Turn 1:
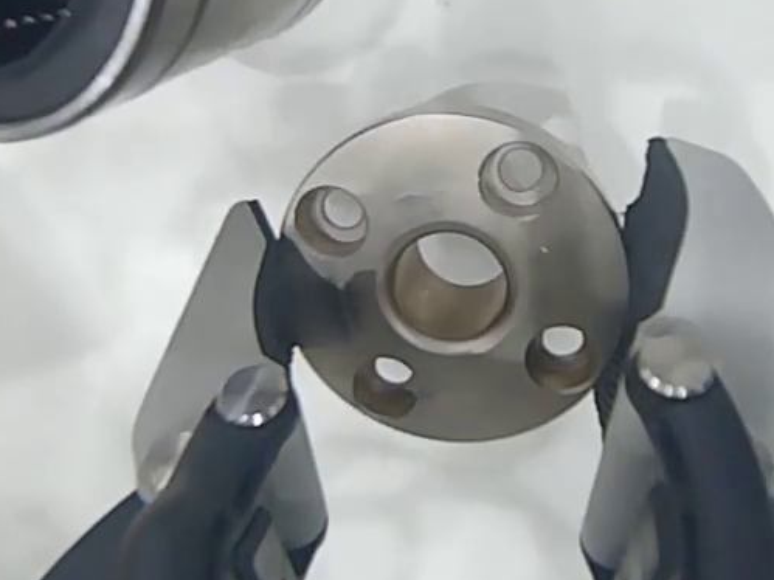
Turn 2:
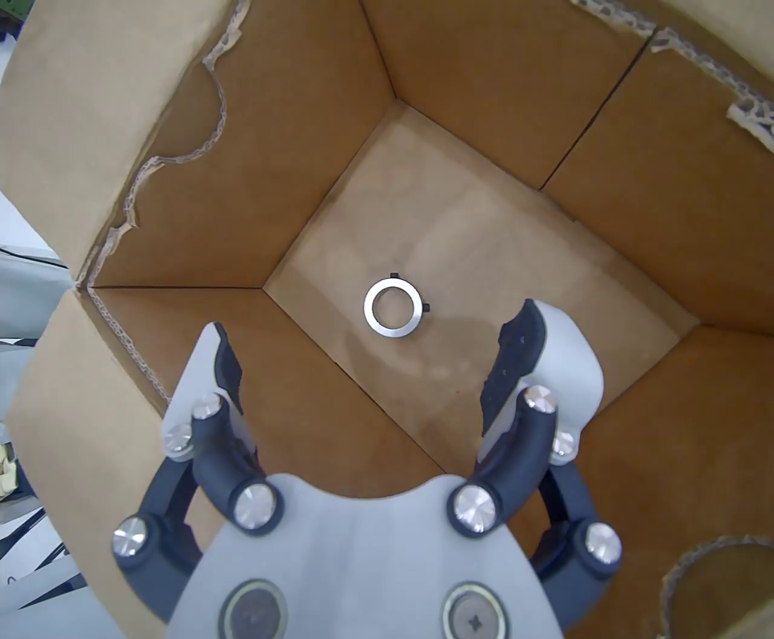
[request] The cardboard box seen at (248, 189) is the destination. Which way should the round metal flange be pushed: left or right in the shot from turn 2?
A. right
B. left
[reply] B
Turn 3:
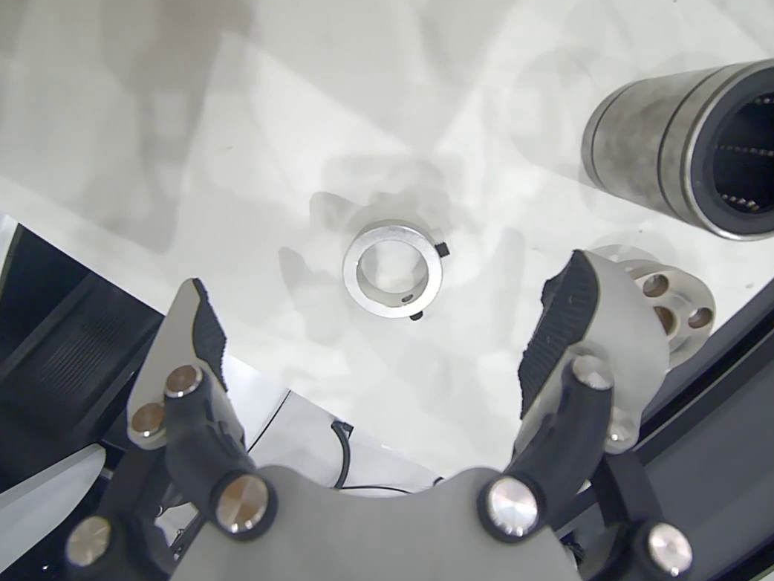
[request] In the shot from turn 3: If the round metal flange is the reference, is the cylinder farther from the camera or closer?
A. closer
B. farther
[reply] A
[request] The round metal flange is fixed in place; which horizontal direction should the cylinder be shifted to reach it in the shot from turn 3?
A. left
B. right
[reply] A
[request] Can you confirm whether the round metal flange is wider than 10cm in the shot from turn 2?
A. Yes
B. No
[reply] B
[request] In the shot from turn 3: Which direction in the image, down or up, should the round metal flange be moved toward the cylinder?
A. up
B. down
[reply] A
